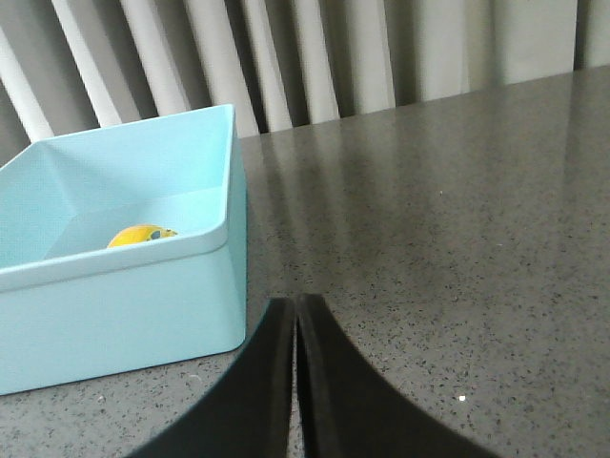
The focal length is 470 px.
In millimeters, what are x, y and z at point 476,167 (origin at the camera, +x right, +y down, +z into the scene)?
(192, -45, 528)

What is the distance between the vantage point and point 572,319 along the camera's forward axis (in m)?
0.308

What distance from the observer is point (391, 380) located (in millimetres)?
288

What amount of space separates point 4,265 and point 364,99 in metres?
0.544

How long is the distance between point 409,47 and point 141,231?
52.4 cm

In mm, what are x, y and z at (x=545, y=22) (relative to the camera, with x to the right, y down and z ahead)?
(364, -281, 716)

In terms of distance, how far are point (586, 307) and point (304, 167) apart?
0.372 meters

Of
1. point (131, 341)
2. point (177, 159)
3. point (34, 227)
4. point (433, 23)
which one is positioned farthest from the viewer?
point (433, 23)

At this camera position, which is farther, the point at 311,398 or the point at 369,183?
the point at 369,183

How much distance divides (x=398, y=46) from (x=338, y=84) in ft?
0.359

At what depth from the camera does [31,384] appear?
31.9cm

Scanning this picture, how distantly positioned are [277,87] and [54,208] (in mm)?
372

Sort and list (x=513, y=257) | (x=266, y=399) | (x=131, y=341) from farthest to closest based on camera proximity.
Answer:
(x=513, y=257) → (x=131, y=341) → (x=266, y=399)

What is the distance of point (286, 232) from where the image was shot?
0.469 meters

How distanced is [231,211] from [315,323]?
0.233m

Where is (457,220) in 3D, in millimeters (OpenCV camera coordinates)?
(141, 12, 436)

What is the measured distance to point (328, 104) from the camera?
75.7cm

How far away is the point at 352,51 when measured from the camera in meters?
0.727

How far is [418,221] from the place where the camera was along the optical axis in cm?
44.6

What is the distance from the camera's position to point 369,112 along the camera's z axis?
764 millimetres

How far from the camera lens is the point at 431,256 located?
1.291 ft

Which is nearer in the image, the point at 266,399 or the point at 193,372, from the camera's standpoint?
the point at 266,399

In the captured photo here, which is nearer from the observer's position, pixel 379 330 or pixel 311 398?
pixel 311 398
